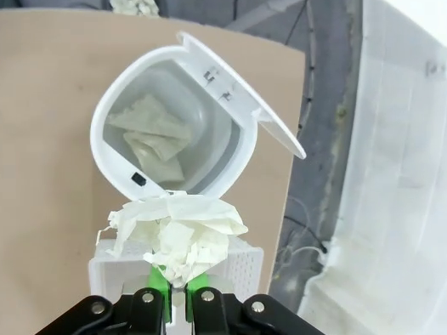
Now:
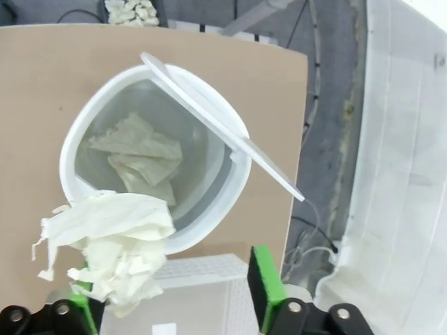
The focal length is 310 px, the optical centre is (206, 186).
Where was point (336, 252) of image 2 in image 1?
[325, 253]
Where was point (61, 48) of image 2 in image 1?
[83, 32]
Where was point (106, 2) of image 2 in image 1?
out of view
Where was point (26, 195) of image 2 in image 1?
[40, 169]
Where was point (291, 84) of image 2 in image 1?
[291, 78]
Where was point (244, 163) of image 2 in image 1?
[250, 138]
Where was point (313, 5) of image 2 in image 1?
[310, 10]
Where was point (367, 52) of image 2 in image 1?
[361, 58]
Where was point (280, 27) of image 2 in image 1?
[278, 30]
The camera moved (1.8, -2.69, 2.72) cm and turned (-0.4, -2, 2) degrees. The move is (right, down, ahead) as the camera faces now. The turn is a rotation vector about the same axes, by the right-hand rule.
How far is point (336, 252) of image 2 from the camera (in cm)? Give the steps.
In image 1: (325, 253)
Lens distortion: too large to triangulate
Depth by eye ≈ 158.8 cm
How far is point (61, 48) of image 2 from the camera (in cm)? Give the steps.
In image 1: (83, 32)
Lens distortion: too large to triangulate
Depth by eye ≈ 28.5 cm
